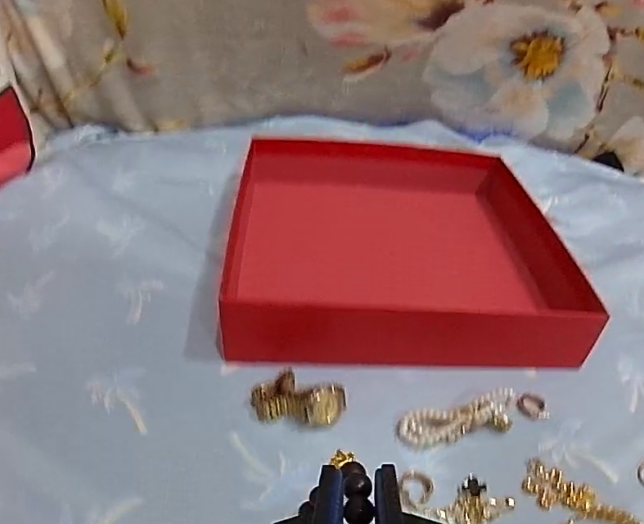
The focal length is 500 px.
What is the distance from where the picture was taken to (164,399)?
0.855 feet

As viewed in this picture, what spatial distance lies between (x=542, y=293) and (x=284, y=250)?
0.206 meters

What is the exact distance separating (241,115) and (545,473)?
50.8 cm

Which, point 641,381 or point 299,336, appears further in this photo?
point 641,381

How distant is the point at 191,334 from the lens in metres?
0.308

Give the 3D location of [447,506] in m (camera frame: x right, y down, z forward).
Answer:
(0.060, 0.116, 0.216)

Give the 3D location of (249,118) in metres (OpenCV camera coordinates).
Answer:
(-0.089, -0.176, 0.593)

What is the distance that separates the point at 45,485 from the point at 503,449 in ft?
0.798

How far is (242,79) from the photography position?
21.93 inches

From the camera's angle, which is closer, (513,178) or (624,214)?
(513,178)

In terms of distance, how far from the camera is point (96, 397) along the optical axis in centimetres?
25.6

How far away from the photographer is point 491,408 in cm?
25.6

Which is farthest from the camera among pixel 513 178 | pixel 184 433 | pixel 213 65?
pixel 213 65

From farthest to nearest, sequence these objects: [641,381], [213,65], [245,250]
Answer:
[213,65], [245,250], [641,381]

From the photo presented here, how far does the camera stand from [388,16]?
0.503 m

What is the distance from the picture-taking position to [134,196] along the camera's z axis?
0.437m

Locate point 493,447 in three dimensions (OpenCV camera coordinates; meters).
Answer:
(0.093, 0.099, 0.249)

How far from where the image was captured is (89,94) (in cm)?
55.4

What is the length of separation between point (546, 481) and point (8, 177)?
1.788 feet

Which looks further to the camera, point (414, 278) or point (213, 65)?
point (213, 65)

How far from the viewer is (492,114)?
0.578 m

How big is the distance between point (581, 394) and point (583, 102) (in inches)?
16.75

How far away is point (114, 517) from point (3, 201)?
366 millimetres
